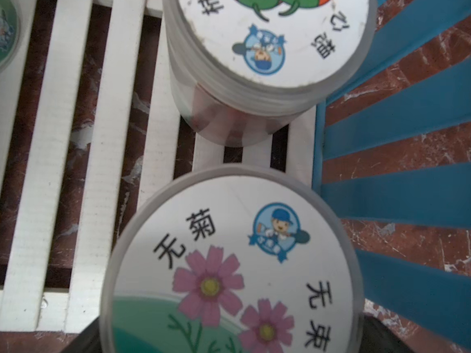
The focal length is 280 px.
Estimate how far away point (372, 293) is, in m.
0.13
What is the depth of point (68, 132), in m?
0.16
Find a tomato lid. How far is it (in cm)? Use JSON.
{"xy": [277, 3], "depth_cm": 10.1}
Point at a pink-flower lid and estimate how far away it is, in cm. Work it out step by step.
Pixel: (231, 309)
Edge pixels: (103, 289), (361, 288)
Apparent size = √((361 − 103)² + (289 − 288)²) = 258 px
Real size ≈ 8.2 cm
Depth = focal length × real size / apparent size = 280 × 8.2 / 258 = 8.9 cm
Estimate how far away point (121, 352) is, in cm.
7.6
